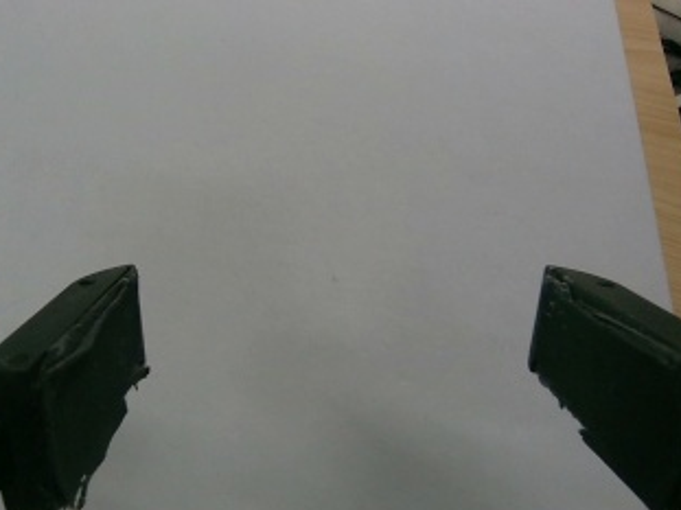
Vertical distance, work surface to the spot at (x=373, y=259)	0 inches
